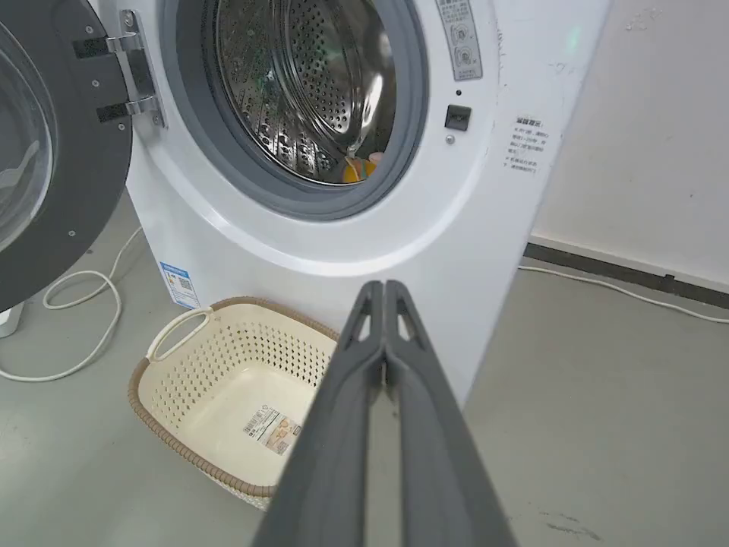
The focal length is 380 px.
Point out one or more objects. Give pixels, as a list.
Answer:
- white cable (120, 305)

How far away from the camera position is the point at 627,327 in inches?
31.54

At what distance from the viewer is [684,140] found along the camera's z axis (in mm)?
693

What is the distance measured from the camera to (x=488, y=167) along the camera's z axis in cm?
35.2

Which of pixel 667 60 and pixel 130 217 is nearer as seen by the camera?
pixel 667 60

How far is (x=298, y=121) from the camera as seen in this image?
0.816 metres

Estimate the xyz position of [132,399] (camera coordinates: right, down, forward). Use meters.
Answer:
(-0.296, 0.162, 0.475)

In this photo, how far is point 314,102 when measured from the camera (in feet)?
2.680

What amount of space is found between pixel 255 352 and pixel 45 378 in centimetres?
38.7

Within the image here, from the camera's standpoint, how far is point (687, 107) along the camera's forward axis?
66.3cm

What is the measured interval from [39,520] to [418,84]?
0.743 metres

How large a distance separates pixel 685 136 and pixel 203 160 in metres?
0.883

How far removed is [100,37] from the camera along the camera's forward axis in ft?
1.391

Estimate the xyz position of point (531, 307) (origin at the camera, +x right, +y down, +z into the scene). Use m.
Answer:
(0.386, 0.078, 0.848)

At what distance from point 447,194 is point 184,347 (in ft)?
1.498

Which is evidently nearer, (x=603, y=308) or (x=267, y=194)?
(x=267, y=194)

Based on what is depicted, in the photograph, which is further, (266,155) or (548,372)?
(548,372)

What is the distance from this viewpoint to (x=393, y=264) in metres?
0.474
